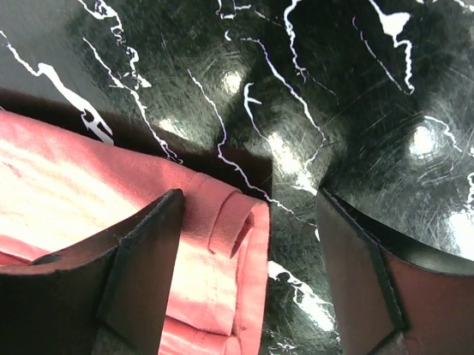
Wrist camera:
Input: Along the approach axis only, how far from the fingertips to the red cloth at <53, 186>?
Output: 1.1 inches.
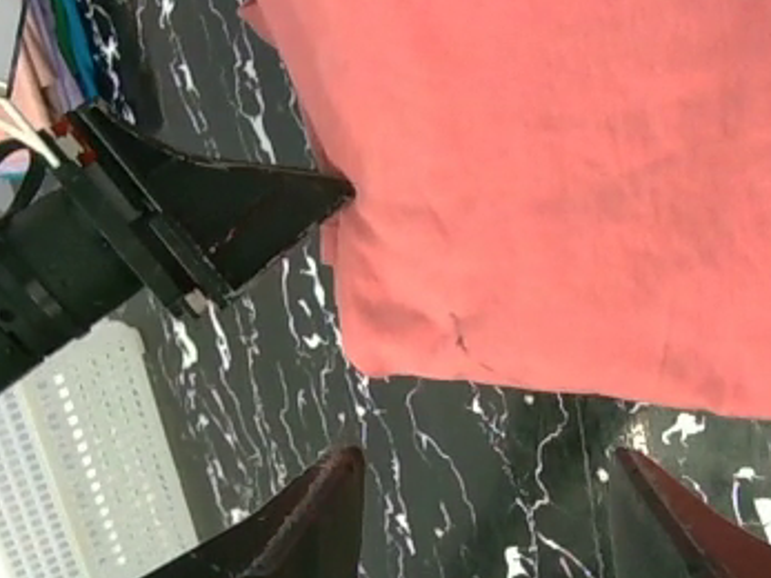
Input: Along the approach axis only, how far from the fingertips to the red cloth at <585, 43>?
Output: 7.4 inches.
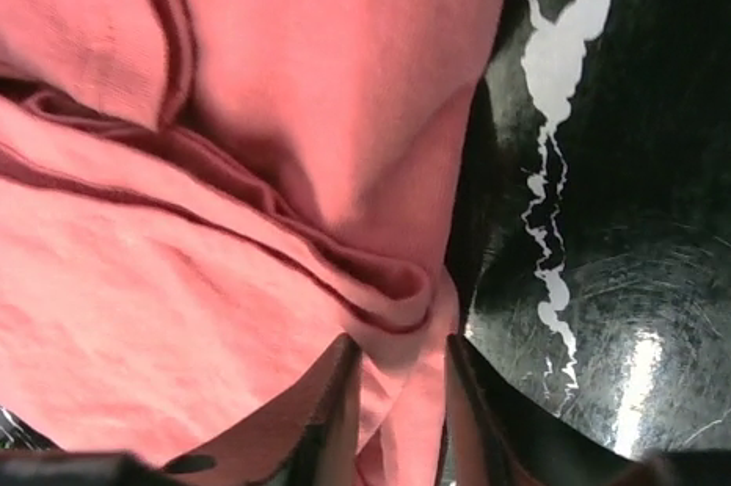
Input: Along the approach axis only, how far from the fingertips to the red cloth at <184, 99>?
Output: 1.2 inches.
